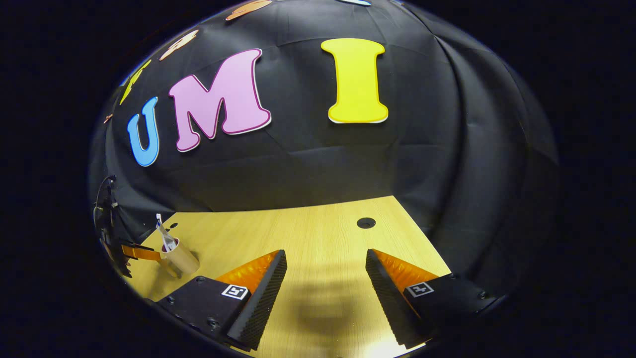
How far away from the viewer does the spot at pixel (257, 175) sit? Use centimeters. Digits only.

49.6

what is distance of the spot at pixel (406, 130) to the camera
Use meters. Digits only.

0.407

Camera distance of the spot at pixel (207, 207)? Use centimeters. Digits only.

58.2

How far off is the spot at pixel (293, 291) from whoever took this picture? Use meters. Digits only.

0.248

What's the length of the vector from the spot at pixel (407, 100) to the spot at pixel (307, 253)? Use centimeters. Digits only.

54.4

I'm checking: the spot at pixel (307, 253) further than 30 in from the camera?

nope

